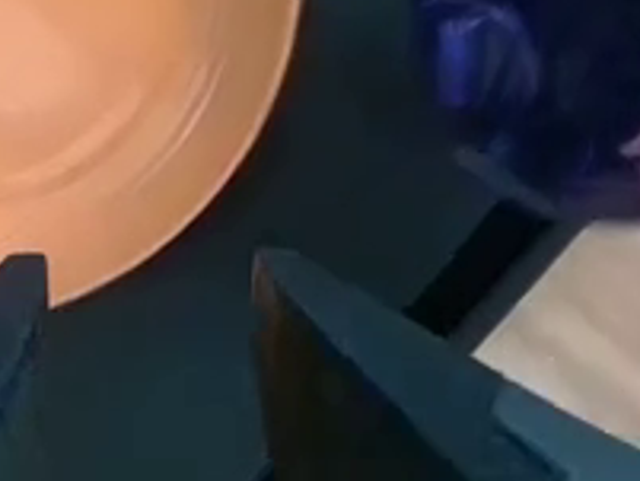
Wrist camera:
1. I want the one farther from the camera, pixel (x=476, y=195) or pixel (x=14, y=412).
pixel (x=476, y=195)
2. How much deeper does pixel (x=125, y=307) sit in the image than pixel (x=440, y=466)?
approximately 31.6cm
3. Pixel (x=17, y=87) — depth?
approximately 37.1cm
